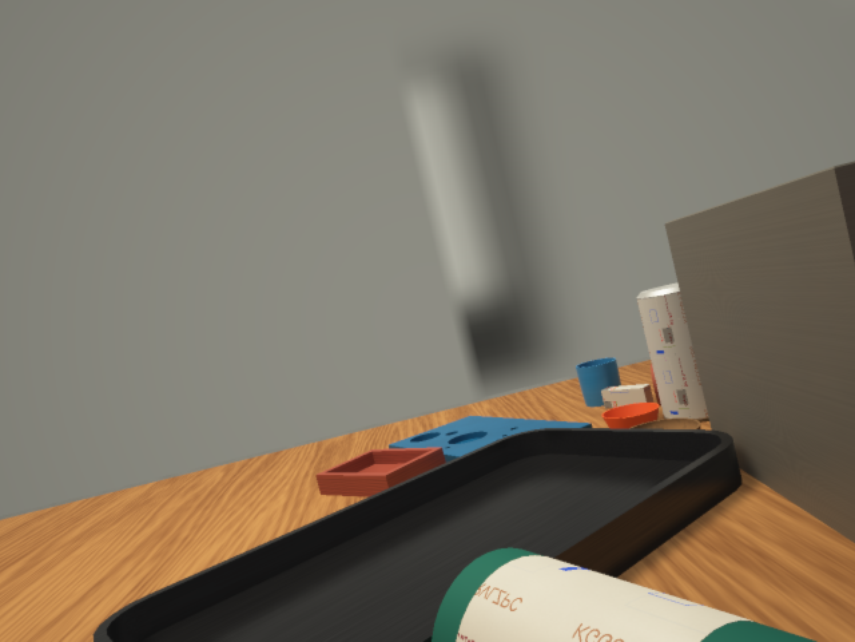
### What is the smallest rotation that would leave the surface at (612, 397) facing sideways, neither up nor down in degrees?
0 deg.

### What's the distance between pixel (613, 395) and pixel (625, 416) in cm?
6.4 centimetres.

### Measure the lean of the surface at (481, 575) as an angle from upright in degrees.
72 deg.

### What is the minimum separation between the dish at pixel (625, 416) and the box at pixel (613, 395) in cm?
4.0 centimetres.

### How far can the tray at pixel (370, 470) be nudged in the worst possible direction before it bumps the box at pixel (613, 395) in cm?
20.1 centimetres.

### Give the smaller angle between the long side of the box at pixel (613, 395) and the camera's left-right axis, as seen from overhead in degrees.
46 deg.

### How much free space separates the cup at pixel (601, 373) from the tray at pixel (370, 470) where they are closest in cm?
20.6 centimetres.

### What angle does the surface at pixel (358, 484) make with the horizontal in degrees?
90 deg.

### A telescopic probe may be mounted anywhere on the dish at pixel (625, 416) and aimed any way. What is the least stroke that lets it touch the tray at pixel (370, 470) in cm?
15.6 centimetres.

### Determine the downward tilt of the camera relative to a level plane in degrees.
2 deg.

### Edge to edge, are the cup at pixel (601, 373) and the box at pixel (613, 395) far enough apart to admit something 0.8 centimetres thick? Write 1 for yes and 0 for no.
0

